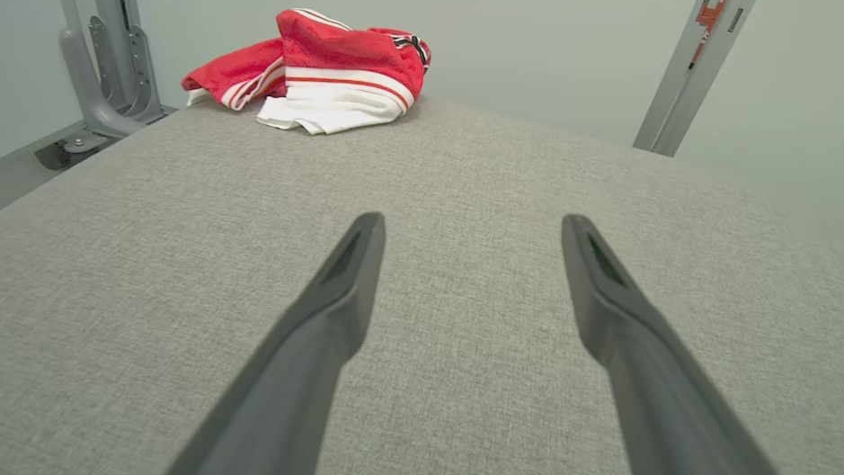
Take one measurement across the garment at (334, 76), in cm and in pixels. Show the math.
Real span ≈ 12.4 cm
Edge pixels: (284, 66), (419, 93)
Span in pixels = √((419 − 284)² + (93 − 66)²) = 138 px
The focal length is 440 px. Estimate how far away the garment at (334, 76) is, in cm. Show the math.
Depth = focal length × real span / span in pixels = 440 × 12.4 / 138 = 39.5 cm
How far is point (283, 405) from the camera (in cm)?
6.2
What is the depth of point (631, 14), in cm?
66.7
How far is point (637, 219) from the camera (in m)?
0.333
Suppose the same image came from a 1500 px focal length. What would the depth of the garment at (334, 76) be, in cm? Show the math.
Depth = focal length × real span / span in pixels = 1500 × 12.4 / 138 = 134.8 cm
